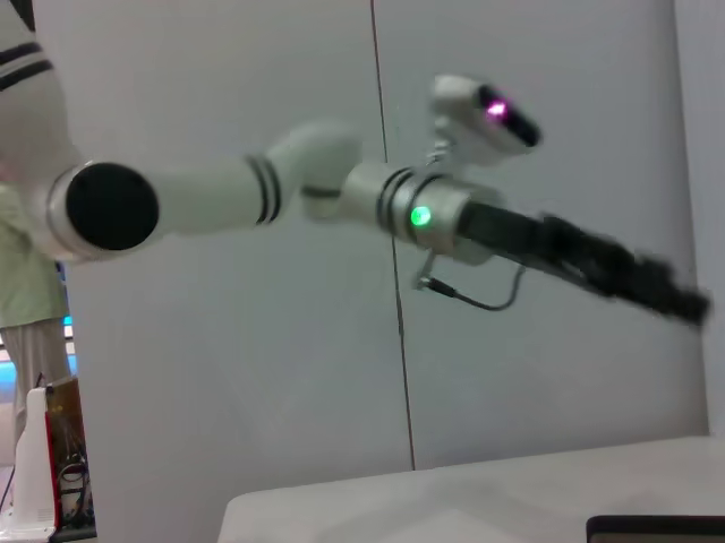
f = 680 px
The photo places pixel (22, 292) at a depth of 211.1 cm.
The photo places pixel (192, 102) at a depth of 81.3 cm.
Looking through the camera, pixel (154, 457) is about 84.6 cm away.
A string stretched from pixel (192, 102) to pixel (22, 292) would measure 157.3 cm.
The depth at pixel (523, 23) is 84.9 cm.
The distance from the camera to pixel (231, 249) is 84.3 cm.
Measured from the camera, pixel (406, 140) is 84.2 cm away.
